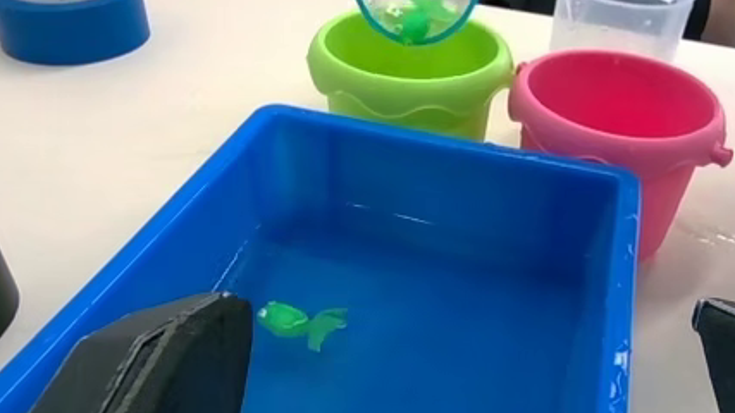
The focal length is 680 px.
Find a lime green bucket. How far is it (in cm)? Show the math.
Position in the image: (436, 86)
Edge pixels: (311, 49), (507, 86)
Size in the image = sqrt((507 - 311)**2 + (86 - 49)**2) = 199 px
Actual size ~ 10.4 cm
Distance from the camera = focal length * actual size / size in the image = 680 * 10.4 / 199 = 35.5 cm
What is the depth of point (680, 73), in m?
0.38
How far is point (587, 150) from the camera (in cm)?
31.6
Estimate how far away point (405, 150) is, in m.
0.32
